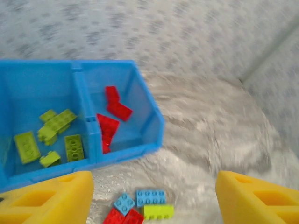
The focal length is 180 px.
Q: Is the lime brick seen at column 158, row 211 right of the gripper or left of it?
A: Right.
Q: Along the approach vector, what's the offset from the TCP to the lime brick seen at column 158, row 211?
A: 174 millimeters.
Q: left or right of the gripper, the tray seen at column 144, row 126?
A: Left.
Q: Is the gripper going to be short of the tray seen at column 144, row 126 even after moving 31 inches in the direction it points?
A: No.
